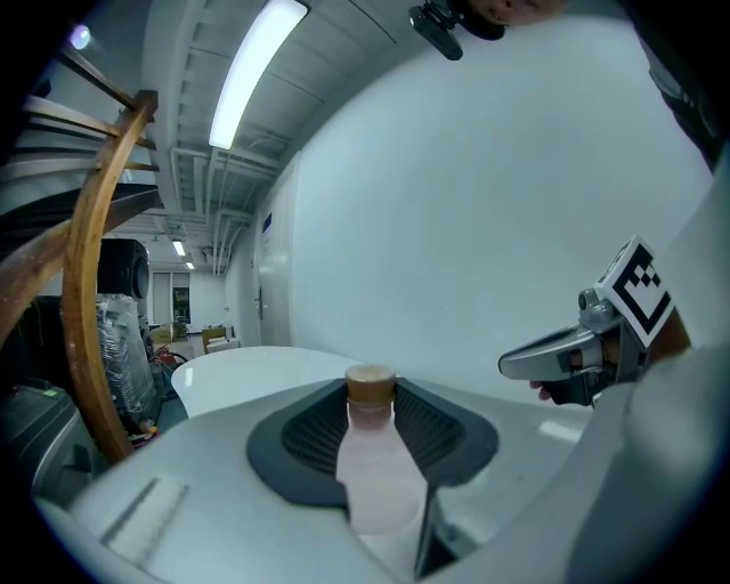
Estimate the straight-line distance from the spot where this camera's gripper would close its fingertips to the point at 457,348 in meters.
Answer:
0.366

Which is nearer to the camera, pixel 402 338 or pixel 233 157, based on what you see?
pixel 402 338

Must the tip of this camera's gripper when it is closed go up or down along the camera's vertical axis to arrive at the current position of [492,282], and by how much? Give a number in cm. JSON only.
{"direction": "up", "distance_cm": 7.9}

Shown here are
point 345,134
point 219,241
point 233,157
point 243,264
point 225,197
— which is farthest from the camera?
point 219,241

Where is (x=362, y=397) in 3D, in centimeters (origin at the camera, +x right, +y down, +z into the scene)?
(-0.3, 5.9, 9.0)

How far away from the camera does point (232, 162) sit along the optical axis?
3.573 ft

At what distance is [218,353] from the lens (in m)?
0.641

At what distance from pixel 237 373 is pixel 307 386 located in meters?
0.271

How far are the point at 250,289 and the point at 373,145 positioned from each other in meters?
2.029

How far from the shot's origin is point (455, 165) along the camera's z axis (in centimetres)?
37.8

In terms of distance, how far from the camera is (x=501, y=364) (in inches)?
6.31

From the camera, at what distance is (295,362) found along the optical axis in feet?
2.019

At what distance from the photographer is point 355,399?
9.1 cm

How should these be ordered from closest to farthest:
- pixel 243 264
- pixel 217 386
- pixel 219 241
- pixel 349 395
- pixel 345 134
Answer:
pixel 349 395 → pixel 217 386 → pixel 345 134 → pixel 243 264 → pixel 219 241

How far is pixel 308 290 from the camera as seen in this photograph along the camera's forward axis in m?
0.866

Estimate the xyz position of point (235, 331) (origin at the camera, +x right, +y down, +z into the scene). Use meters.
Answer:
(-2.910, 0.837, 3.214)

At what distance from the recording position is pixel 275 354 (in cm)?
69.5

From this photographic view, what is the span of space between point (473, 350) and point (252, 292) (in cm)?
214.2

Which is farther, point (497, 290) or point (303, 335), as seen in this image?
point (303, 335)

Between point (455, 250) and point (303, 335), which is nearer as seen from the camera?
point (455, 250)

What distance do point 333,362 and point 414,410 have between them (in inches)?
23.44

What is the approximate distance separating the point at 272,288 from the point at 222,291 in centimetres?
384.7

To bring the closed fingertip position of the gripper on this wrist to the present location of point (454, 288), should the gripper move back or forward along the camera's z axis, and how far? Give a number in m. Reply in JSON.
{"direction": "forward", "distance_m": 0.292}

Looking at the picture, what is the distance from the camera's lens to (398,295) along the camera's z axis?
20.15 inches

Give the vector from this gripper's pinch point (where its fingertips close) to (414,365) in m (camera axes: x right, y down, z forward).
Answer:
(0.127, 0.157, 0.362)

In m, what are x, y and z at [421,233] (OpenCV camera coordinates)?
(0.150, -0.169, 0.459)

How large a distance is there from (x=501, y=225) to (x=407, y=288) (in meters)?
0.290
